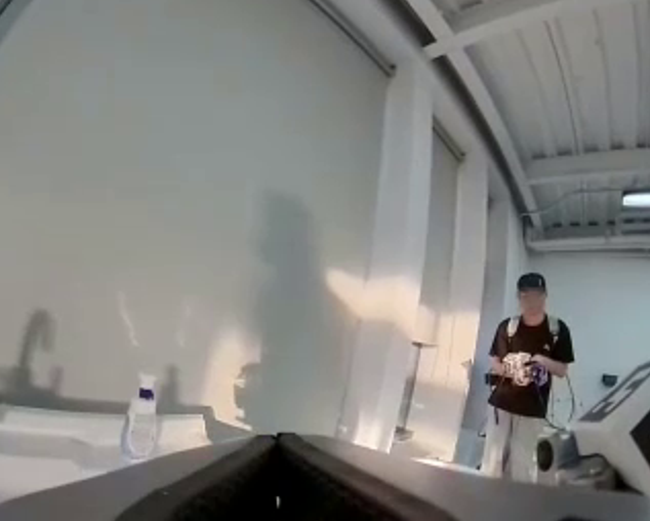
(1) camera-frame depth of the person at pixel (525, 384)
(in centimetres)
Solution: about 142.3 cm
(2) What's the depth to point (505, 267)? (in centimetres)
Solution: about 255.5 cm
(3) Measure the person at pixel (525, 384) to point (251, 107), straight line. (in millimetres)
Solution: about 1763 mm
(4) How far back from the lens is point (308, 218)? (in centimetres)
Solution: about 108.2 cm
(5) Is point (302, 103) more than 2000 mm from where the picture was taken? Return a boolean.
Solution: false
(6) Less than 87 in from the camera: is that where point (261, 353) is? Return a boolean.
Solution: true
